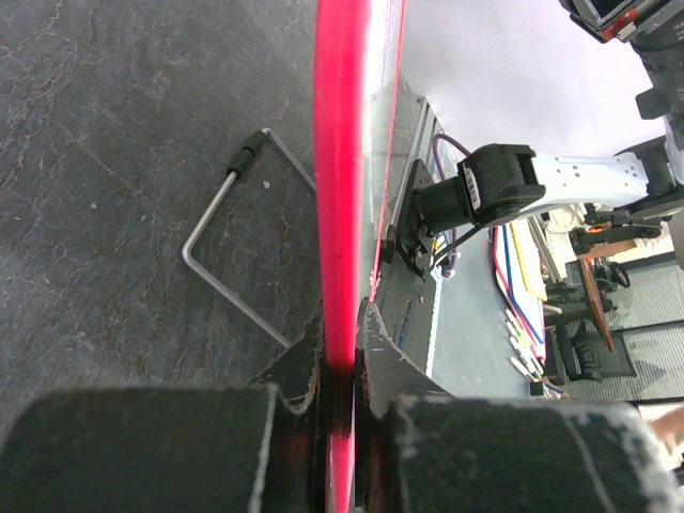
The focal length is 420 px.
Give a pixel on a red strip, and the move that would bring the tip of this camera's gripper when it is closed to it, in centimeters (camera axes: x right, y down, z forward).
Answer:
(340,214), offset (0.1, -2.6, -8.6)

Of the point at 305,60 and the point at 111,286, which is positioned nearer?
the point at 111,286

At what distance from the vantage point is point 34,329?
174 mm

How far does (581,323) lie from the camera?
4.01 m

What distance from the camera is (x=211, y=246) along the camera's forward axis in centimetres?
26.3

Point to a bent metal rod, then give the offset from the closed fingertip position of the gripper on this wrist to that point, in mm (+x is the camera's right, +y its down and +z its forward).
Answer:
(187, 248), offset (-93, -25, 98)

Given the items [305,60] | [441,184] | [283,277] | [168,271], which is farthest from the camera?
[441,184]

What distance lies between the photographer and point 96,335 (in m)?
0.19

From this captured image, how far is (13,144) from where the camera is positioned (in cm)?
18.6

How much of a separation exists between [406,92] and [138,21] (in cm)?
50.0

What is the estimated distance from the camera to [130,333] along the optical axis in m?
0.21

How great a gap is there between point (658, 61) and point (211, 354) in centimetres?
36.2

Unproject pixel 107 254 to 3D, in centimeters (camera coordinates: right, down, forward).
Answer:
(-12.0, -0.1, 20.7)

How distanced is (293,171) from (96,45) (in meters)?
0.16

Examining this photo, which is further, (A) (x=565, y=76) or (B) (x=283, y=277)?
(A) (x=565, y=76)

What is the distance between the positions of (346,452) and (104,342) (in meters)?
0.15

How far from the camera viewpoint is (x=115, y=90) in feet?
0.77

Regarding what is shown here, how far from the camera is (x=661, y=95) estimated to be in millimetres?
325

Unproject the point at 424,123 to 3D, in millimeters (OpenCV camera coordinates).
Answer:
(130, -230, 717)
